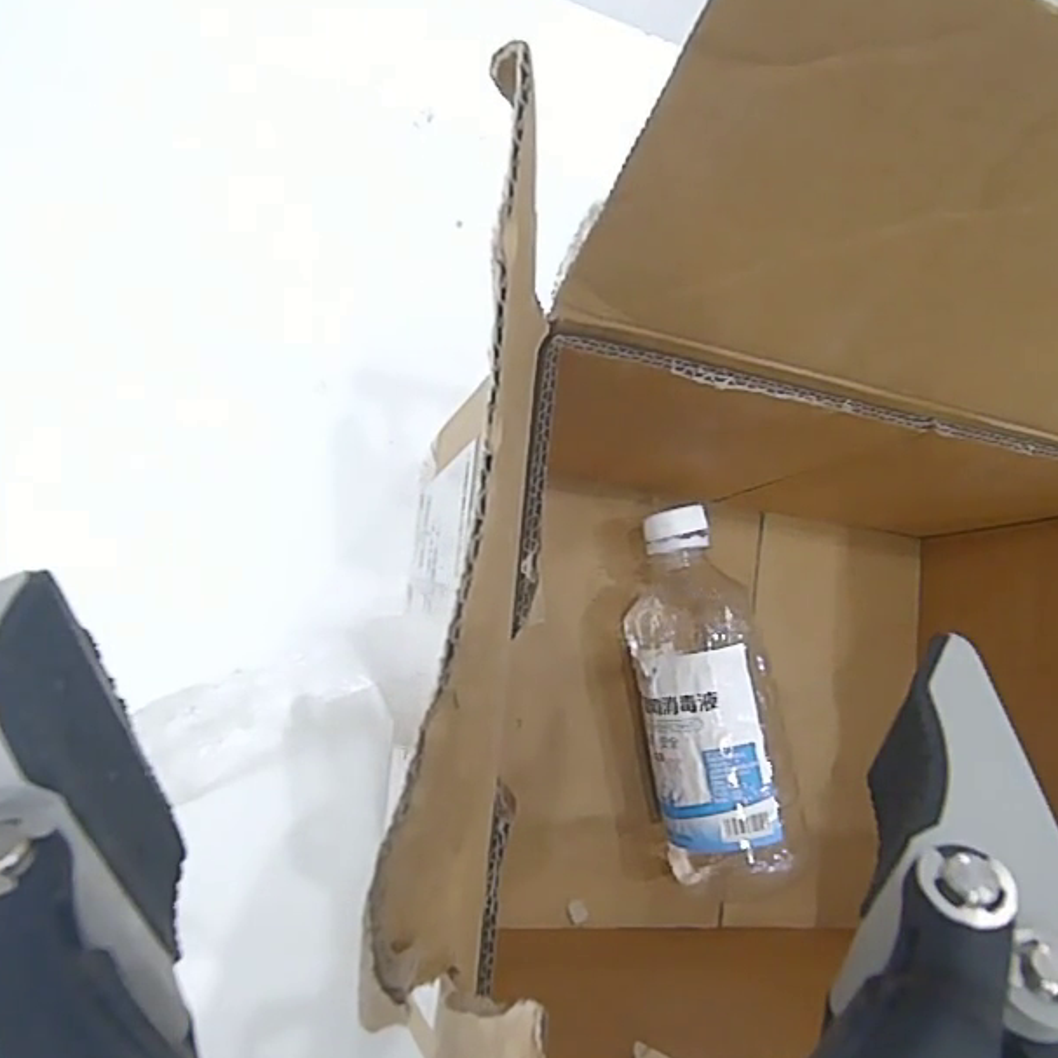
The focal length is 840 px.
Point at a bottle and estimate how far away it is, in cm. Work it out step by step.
Location: (701, 673)
Opposite edges: (667, 510), (738, 869)
Apparent span = √((738 - 667)² + (869 - 510)²) = 366 px
Actual span ≈ 17.3 cm
Depth = focal length · actual span / apparent span = 840 · 17.3 / 366 = 39.7 cm
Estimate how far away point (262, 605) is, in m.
0.38
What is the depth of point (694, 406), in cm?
29.7
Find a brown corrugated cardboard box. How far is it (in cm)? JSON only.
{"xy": [933, 284], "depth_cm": 23.1}
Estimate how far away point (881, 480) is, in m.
0.36
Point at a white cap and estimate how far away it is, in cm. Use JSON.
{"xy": [678, 527], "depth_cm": 40.2}
